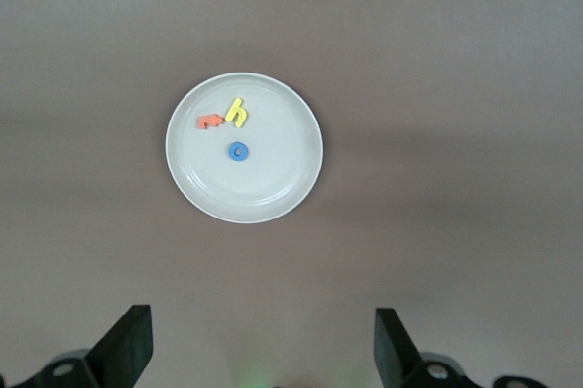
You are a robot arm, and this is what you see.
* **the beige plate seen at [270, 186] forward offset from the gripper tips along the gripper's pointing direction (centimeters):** 36.2
